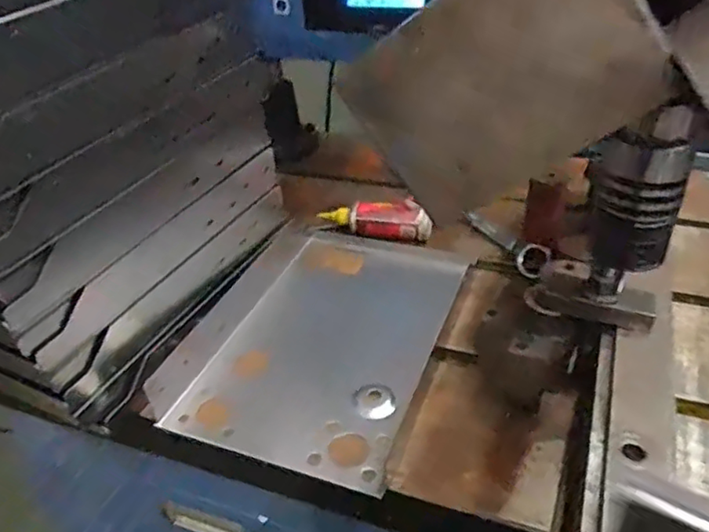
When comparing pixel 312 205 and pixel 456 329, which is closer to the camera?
pixel 456 329

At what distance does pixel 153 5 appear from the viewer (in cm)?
46.2

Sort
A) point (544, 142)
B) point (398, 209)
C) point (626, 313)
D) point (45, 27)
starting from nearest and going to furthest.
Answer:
point (544, 142)
point (45, 27)
point (626, 313)
point (398, 209)

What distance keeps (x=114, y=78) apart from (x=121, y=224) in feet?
0.36

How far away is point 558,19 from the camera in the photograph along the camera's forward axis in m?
0.14

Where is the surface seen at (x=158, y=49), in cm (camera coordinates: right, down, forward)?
(-15.2, -16.9, 47.9)

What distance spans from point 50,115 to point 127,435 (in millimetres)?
275

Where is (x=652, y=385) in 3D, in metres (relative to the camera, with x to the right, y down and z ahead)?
(0.205, 0.082, 0.423)

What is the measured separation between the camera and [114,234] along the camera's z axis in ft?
1.54

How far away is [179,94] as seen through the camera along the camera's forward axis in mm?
510

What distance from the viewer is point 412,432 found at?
19.58 inches

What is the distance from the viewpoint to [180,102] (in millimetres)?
513

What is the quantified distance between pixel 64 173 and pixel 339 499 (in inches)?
15.46

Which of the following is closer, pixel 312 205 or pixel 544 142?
pixel 544 142

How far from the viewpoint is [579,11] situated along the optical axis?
14.0 cm

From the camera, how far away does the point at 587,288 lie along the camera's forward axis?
0.47 m

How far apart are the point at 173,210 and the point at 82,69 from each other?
0.465 ft

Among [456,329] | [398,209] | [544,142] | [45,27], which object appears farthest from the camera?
[398,209]

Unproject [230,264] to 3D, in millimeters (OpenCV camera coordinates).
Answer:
(-123, -1, 611)

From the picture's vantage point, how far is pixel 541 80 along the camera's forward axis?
15.0 centimetres

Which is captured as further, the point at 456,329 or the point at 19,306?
the point at 456,329

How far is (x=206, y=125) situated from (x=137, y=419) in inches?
10.33

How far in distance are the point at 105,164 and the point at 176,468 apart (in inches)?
30.24
